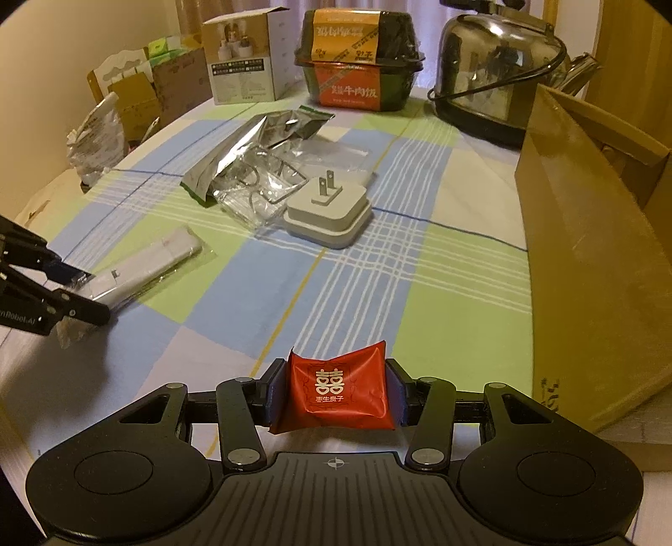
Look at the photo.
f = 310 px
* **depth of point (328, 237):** 0.25 metres
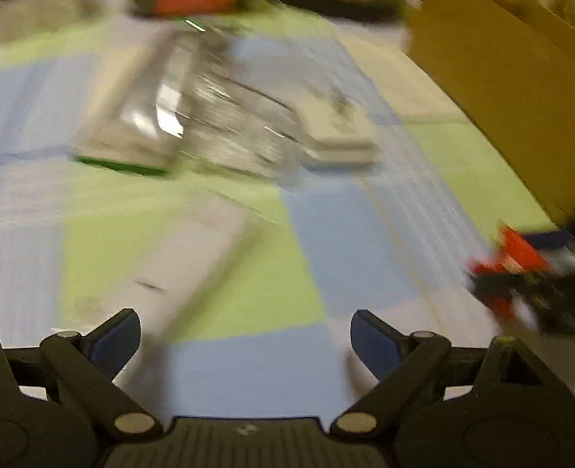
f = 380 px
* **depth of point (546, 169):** 0.29 metres
